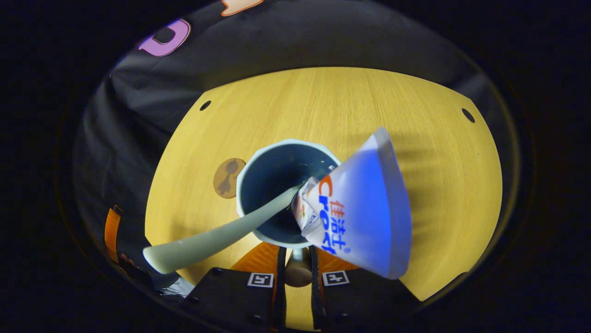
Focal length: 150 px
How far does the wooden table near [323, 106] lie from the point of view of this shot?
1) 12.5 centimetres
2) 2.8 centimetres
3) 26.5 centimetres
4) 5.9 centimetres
3)
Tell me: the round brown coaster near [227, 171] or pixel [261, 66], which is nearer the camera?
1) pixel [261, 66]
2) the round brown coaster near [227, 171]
2)
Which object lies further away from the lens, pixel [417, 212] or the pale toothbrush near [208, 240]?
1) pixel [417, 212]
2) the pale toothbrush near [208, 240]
1)
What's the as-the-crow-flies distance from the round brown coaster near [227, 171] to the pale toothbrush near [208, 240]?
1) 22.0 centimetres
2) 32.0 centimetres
1)
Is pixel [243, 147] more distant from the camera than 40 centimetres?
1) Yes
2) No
2)
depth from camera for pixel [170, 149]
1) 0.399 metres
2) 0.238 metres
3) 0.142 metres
1)
